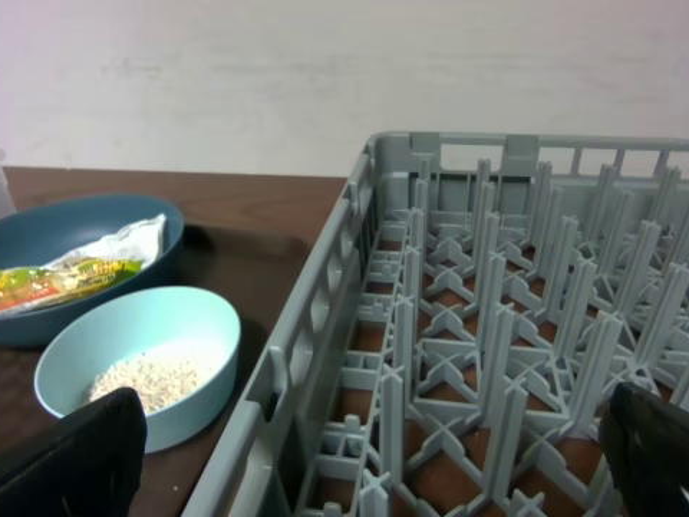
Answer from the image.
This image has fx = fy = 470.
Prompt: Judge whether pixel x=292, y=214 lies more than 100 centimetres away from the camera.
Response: No

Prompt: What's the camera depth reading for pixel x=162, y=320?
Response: Approximately 34.4 centimetres

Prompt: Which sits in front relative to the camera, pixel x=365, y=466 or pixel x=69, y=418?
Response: Pixel x=69, y=418

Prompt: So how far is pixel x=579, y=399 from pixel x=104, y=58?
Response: Approximately 66.5 centimetres

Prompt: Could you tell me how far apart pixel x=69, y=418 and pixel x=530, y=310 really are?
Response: Approximately 32.8 centimetres

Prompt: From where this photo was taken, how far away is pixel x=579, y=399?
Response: Approximately 26.3 centimetres

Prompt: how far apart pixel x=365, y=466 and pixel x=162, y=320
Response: Approximately 18.2 centimetres

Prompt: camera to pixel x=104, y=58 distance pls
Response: Approximately 61.5 centimetres

